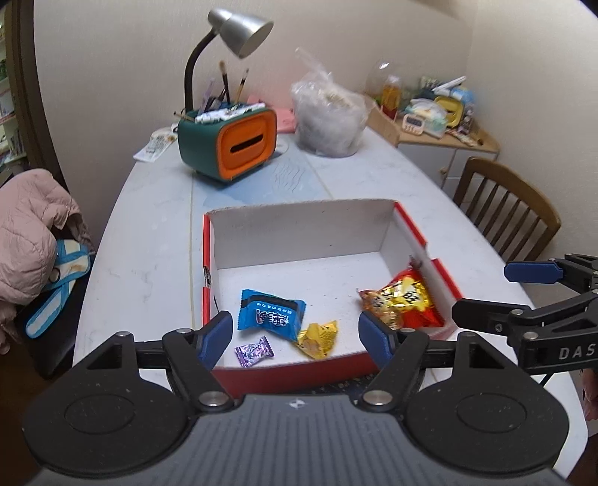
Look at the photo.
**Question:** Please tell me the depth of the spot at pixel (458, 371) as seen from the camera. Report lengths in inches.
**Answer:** 2.5

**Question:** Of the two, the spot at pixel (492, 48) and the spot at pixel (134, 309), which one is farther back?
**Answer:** spot at pixel (492, 48)

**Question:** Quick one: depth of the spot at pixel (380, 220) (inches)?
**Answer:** 16.4

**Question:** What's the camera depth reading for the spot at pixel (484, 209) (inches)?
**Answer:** 36.4

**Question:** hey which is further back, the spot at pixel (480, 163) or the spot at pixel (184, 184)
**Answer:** spot at pixel (480, 163)

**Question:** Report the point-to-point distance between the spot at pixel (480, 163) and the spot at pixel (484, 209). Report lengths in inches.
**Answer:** 7.5

